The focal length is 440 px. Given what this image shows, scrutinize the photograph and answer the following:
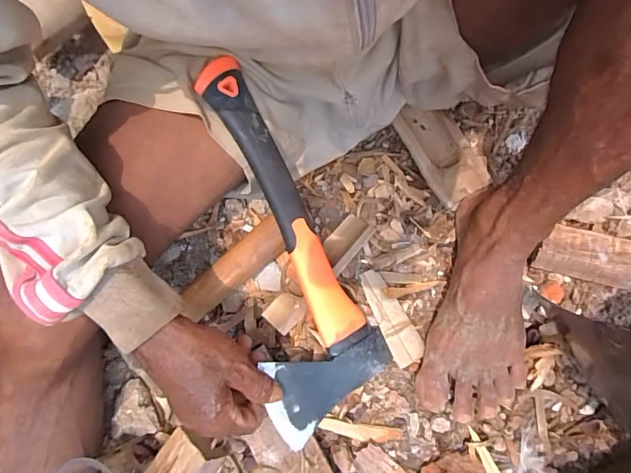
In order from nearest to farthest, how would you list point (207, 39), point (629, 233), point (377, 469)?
point (207, 39)
point (377, 469)
point (629, 233)

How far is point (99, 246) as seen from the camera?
1.027 feet

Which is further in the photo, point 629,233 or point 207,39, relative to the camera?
point 629,233

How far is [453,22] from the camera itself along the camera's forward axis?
13.42 inches

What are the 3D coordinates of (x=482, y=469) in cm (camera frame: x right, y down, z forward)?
(15.7, 21.9, 41.8)

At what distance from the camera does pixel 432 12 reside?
340 millimetres

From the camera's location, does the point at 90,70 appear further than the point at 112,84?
Yes

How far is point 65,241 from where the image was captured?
30.8cm

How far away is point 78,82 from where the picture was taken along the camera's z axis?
1.930 feet

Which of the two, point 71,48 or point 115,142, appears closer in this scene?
point 115,142

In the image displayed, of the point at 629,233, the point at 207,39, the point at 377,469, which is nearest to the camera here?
the point at 207,39

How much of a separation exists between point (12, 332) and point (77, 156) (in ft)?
0.49

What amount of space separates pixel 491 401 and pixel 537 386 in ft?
0.19

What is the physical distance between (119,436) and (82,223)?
25.9cm

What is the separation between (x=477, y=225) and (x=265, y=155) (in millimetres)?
210

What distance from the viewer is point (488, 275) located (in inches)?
16.15

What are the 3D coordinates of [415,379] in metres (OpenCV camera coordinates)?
(0.101, 0.145, 0.448)

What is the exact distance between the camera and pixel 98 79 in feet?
1.93

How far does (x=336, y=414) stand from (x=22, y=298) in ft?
0.98

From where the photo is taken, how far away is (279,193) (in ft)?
1.40

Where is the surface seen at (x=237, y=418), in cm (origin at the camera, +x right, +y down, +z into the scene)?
(-6.3, 14.7, 35.8)

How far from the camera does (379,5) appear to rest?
0.23 m

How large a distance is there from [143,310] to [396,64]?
30.4 centimetres
